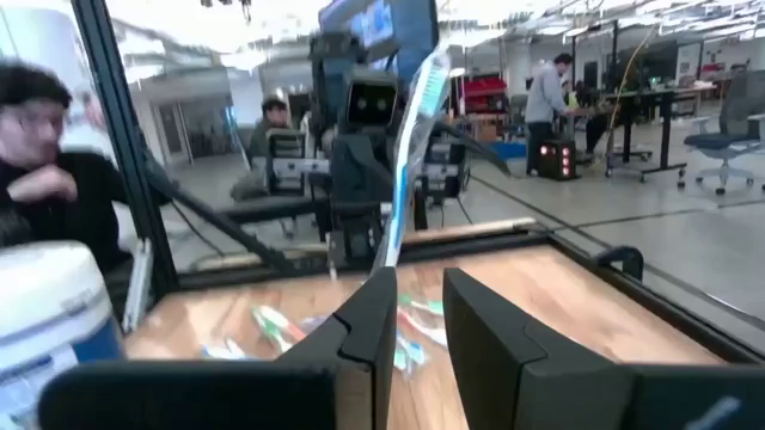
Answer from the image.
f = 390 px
How much more forward travel do the fingers need to be level with the carried toothbrush at pixel 407,155? Answer: about 154 mm
